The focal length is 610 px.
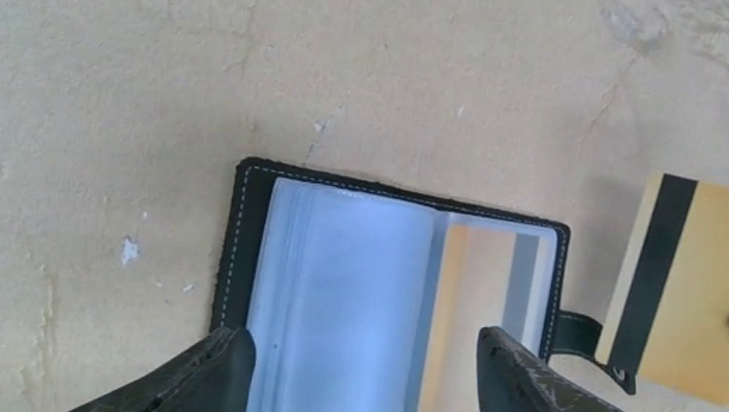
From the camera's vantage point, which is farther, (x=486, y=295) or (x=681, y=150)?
(x=681, y=150)

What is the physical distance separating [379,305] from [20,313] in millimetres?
118

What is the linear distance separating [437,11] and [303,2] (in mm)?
57

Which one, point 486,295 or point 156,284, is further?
point 486,295

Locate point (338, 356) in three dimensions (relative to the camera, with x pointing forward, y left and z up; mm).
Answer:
(222, 9, -56)

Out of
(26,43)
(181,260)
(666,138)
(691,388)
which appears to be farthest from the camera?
(666,138)

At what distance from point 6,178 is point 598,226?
0.245 m

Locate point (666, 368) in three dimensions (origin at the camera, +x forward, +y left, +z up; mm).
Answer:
(232, -120, -65)

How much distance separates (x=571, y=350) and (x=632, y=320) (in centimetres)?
5.5

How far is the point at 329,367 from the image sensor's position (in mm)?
221

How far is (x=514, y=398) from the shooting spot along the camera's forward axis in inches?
3.88

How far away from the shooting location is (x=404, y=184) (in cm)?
24.3

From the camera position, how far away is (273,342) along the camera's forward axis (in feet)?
0.697

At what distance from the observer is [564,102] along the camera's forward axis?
0.910ft

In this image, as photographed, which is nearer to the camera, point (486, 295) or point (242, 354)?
point (242, 354)

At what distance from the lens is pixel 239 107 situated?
0.213 meters

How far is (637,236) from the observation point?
23.2cm

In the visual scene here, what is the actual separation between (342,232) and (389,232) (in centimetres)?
1.9

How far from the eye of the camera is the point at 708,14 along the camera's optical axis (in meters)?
0.318

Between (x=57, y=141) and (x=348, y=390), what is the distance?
0.423ft

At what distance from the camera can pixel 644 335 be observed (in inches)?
9.20

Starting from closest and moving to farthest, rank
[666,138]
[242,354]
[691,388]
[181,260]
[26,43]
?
[242,354]
[26,43]
[181,260]
[691,388]
[666,138]

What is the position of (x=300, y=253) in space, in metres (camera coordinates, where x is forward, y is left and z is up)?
(0.215, 0.022, -0.017)
